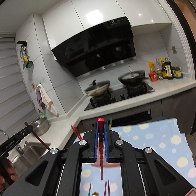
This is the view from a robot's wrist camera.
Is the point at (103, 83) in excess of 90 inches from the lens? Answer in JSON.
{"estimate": false}
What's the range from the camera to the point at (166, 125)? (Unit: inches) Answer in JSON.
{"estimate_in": 16.6}
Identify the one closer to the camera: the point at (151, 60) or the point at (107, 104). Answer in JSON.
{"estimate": "point at (107, 104)"}
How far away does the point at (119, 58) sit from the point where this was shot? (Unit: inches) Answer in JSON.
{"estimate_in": 43.3}
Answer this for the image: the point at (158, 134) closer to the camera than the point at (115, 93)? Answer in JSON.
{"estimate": true}
